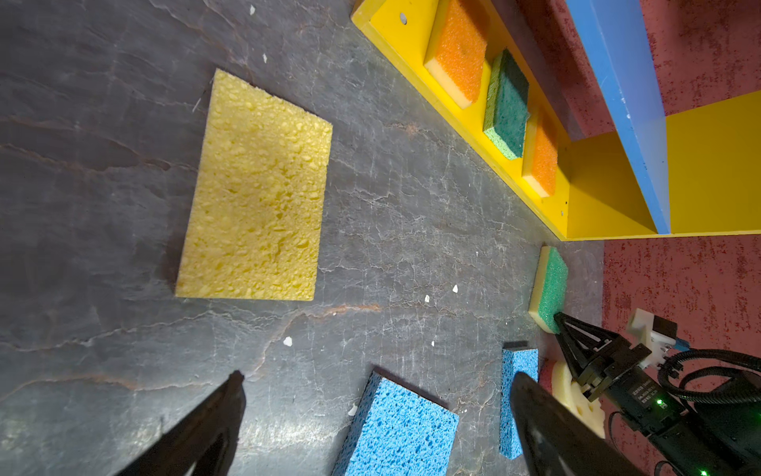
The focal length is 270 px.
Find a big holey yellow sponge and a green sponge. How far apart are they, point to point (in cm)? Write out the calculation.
Big holey yellow sponge: at (252, 238), depth ≈ 15.8 cm
Green sponge: at (548, 296), depth ≈ 42.4 cm
Gap across the image ≈ 35.6 cm
Depth gap = 42.4 - 15.8 = 26.6 cm
Straight-line distance = sqrt(gap across the image^2 + depth gap^2) = sqrt(35.6^2 + 26.6^2) = 44.4 cm
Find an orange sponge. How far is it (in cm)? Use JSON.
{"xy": [456, 53], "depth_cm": 27.0}
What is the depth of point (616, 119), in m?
0.250
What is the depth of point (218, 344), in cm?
15.8
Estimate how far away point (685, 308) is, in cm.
60.7
